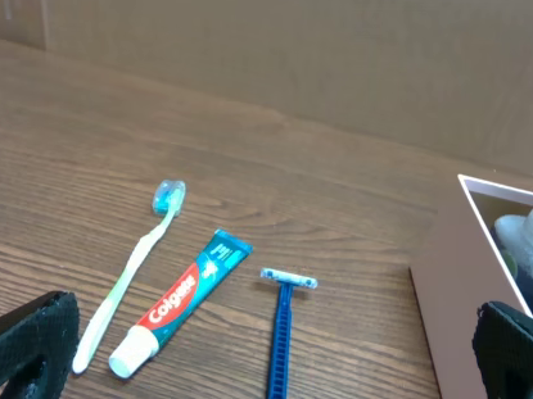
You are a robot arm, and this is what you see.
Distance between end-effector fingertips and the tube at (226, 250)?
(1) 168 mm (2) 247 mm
(2) 247 mm

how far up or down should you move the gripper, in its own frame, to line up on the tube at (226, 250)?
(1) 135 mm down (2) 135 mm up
(1) 135 mm down

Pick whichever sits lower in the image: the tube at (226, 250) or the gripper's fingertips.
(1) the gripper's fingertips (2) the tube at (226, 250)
(1) the gripper's fingertips

